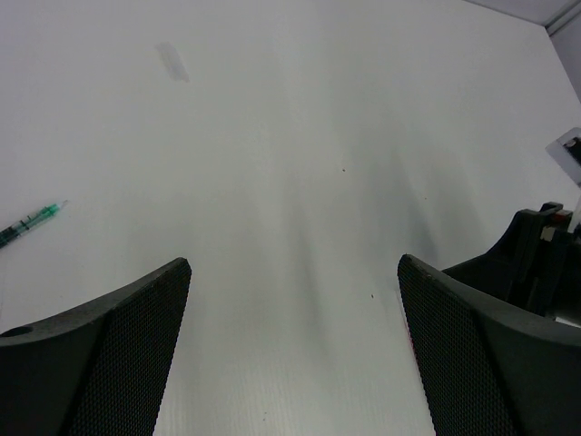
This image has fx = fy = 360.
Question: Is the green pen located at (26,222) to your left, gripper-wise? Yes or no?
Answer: yes

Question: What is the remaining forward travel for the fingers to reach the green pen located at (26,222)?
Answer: 3.2 inches

